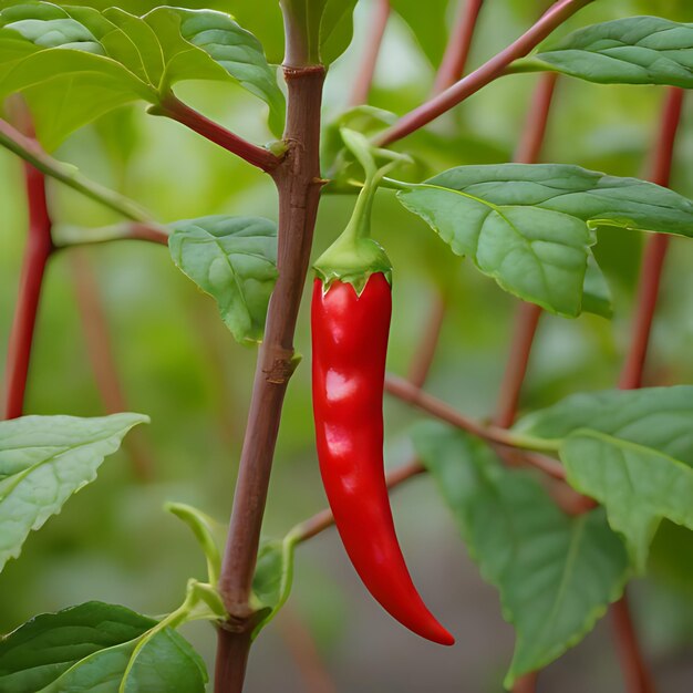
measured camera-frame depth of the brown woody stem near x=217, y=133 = 29.4 cm.
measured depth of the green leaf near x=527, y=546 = 39.5 cm.
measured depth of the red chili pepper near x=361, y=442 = 30.4 cm.
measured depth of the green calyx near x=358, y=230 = 30.2 cm.
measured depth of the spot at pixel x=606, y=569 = 38.3 cm.
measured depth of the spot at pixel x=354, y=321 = 30.0 cm.
